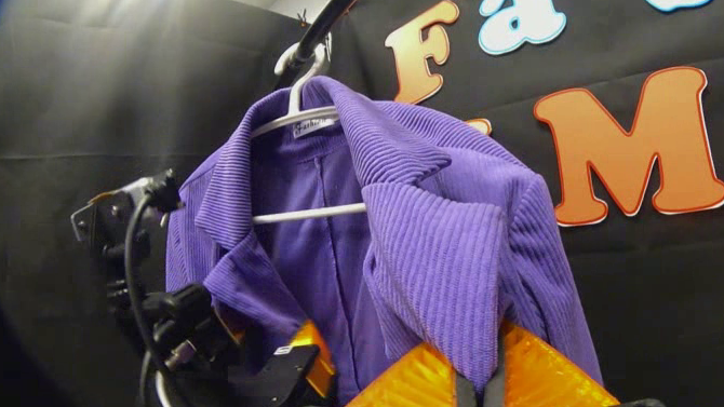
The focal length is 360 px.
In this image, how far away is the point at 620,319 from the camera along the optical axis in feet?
1.832

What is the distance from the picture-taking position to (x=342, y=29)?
4.006 ft

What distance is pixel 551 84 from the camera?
0.647m

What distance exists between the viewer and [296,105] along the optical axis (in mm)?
337

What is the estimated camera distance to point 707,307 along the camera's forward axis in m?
0.403

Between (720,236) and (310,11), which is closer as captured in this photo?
(720,236)

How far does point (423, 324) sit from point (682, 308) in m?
0.714

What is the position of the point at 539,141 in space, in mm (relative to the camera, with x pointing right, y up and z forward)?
(390, 154, 686)

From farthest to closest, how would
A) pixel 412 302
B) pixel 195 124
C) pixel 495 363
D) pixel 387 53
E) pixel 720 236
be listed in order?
pixel 195 124 > pixel 387 53 > pixel 720 236 > pixel 412 302 > pixel 495 363

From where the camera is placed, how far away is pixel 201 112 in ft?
4.107

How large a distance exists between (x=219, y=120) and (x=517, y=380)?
1371 mm

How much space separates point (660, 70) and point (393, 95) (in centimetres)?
76.0

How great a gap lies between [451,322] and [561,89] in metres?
0.734

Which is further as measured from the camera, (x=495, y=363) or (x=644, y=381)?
(x=644, y=381)

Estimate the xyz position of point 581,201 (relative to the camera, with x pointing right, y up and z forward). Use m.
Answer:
(0.454, -0.003, 0.621)

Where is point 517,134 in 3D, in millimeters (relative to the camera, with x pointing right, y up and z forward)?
(353, 181, 728)

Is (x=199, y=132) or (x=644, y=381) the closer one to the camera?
(x=644, y=381)

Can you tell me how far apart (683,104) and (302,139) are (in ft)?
2.237

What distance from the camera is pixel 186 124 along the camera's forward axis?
125.7 centimetres

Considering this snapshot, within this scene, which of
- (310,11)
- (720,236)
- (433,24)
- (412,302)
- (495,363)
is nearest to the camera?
(495,363)

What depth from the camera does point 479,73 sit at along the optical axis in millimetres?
791

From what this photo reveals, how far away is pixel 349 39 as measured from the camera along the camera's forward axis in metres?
1.184

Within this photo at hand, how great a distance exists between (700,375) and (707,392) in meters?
0.072
